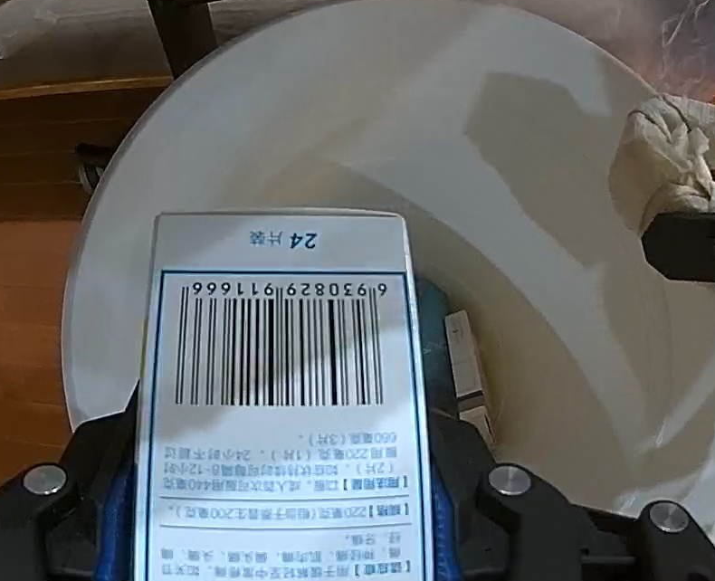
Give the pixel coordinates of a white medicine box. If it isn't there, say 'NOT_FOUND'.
(283, 431)
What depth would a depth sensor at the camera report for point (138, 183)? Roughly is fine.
I'd estimate 154 millimeters.
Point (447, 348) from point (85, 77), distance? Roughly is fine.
They're about 588 millimeters apart.
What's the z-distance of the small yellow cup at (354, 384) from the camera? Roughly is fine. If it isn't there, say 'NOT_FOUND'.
NOT_FOUND
